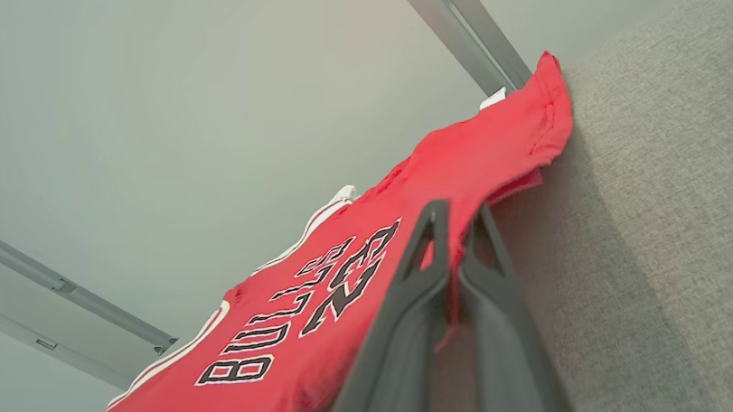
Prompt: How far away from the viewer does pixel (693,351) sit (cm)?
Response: around 13.6 centimetres

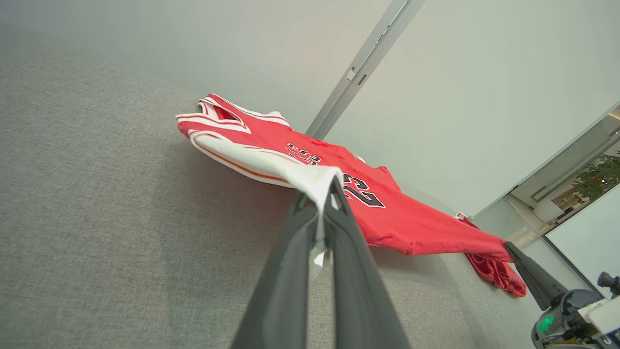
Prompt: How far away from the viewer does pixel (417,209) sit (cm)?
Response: around 38.6 centimetres

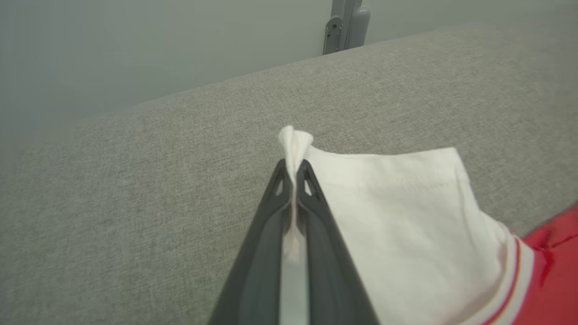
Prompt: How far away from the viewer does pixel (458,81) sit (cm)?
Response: around 18.1 centimetres

